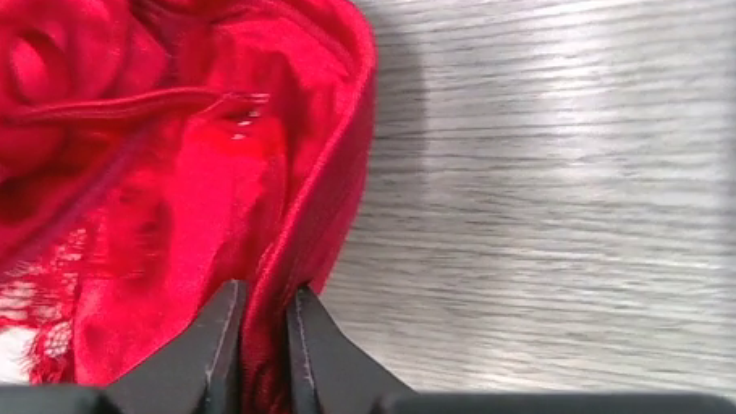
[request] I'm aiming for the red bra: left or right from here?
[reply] Left.
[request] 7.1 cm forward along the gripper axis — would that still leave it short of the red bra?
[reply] Nope.
